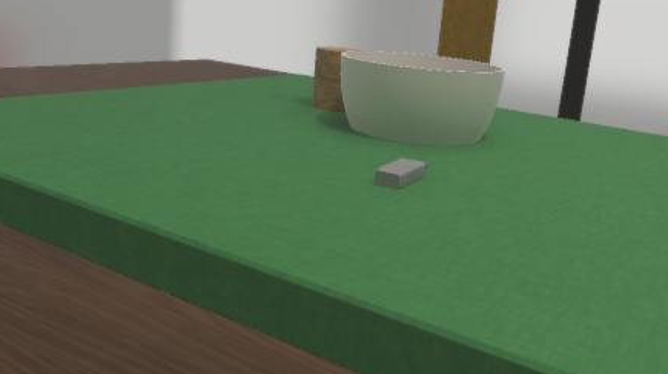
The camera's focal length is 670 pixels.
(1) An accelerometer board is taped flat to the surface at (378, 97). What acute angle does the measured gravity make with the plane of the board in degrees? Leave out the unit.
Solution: 10
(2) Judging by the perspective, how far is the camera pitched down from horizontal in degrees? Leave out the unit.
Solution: 16
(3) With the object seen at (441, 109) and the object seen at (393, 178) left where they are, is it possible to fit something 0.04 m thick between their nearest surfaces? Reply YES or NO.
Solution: YES
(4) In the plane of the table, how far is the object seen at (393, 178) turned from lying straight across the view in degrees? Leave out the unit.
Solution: 61
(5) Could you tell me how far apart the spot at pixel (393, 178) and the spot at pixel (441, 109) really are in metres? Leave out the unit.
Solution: 0.13
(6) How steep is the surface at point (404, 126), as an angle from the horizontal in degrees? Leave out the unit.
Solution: 71
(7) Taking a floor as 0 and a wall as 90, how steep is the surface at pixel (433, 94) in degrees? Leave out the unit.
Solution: 84
